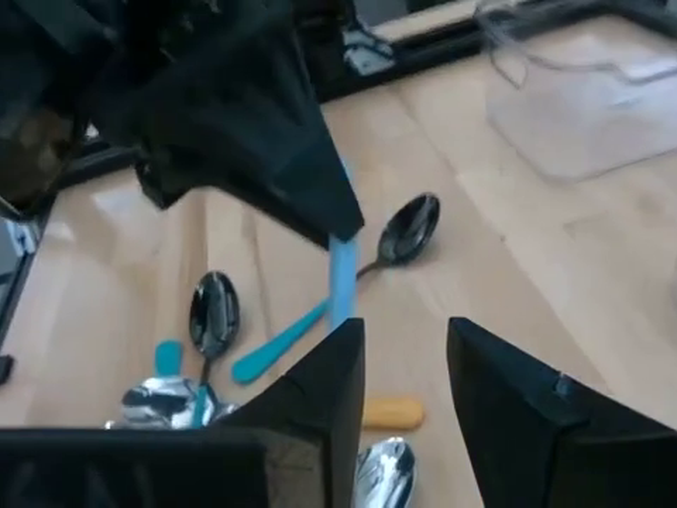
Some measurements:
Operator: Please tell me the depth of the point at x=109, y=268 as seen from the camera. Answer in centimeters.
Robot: 43.0 cm, roughly.
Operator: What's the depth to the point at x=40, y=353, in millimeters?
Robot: Maybe 377 mm.
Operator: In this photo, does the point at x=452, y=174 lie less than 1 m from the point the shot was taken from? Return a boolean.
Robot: true
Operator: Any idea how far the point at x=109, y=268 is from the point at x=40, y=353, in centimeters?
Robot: The distance is about 9.0 cm.
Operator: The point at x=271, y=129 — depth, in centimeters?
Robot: Close to 15.7 cm.
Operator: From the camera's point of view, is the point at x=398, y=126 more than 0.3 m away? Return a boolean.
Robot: true
